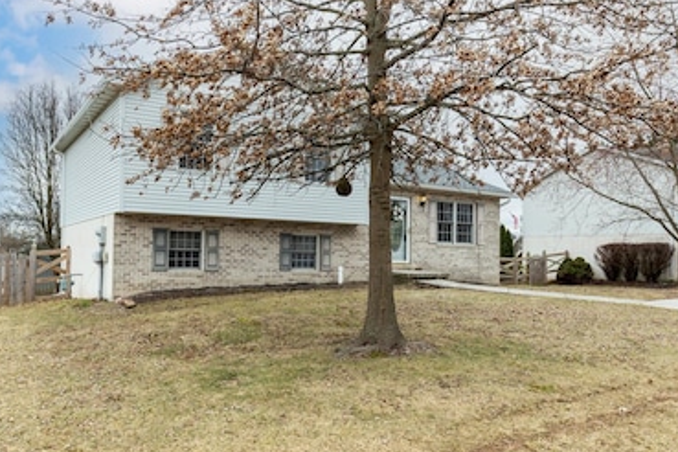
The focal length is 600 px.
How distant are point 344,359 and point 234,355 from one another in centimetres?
161

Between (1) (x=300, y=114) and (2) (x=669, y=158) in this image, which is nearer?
(1) (x=300, y=114)

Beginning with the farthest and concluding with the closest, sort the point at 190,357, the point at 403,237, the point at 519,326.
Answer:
the point at 403,237 → the point at 519,326 → the point at 190,357

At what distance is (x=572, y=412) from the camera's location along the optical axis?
5.87 meters

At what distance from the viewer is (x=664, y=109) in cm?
663

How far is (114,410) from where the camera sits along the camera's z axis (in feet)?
19.3

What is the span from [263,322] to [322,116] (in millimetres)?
4693

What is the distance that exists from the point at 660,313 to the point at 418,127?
297 inches

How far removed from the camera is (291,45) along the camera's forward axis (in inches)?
285

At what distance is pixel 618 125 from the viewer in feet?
22.4

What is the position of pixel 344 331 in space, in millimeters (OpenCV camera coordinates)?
(62, 1684, 9638)

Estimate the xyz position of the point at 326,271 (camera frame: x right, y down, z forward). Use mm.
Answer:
(-429, 1335, 17928)

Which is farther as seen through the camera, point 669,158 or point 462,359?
point 669,158

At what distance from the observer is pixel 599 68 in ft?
20.5

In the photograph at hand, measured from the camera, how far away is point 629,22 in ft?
21.6

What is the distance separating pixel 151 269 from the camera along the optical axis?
15.0m

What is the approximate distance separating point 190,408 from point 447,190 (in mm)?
15032

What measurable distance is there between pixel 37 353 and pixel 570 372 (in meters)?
7.61

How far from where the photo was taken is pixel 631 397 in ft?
21.2

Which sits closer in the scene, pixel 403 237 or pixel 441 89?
pixel 441 89

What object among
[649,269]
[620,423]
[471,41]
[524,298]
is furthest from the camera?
[649,269]

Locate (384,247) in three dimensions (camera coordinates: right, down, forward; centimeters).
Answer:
(59, 28, 810)

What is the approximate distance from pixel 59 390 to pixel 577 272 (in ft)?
76.0
